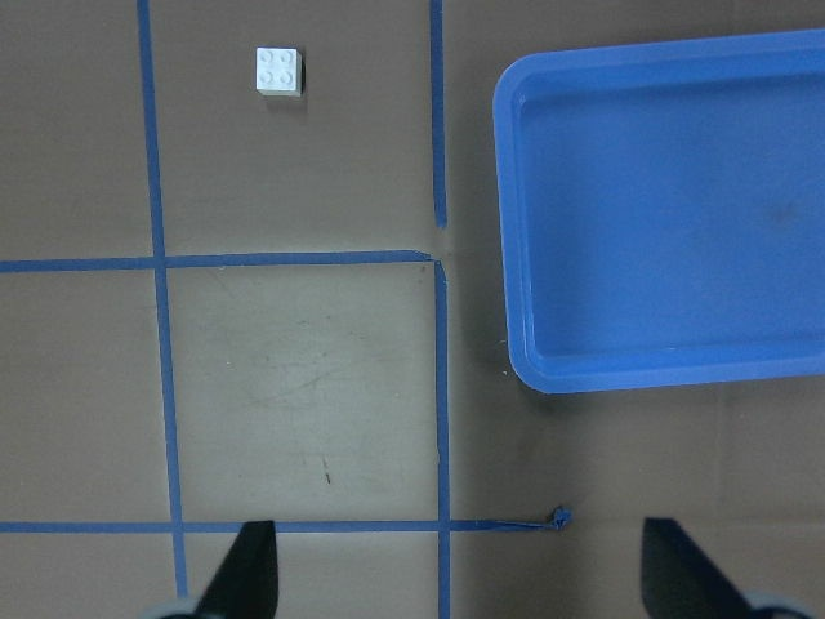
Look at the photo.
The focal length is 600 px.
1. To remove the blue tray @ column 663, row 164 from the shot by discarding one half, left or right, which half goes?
right
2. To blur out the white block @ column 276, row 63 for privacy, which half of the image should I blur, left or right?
left
